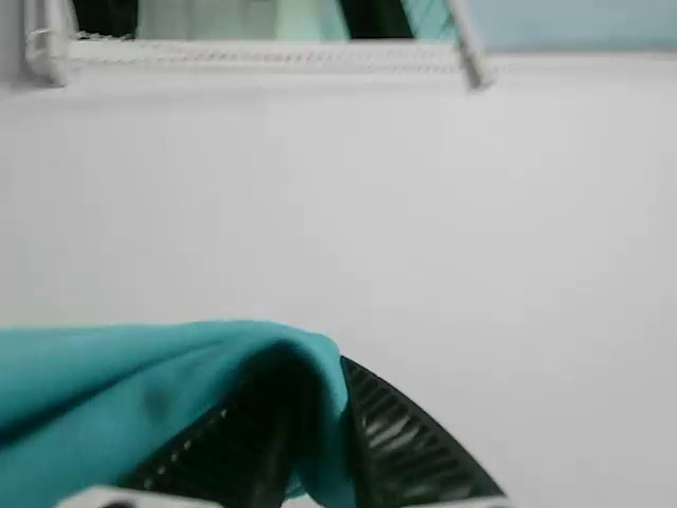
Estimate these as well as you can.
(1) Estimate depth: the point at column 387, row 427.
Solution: The point at column 387, row 427 sits about 9.3 cm away.
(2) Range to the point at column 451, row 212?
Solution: 38.7 cm.
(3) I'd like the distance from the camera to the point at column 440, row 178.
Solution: Estimated at 39.6 cm.
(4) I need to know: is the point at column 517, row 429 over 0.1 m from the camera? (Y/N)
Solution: Y
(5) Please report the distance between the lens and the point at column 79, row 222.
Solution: About 30.8 cm.
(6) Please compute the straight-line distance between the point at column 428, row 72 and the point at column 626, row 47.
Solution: My estimate is 25.9 cm.
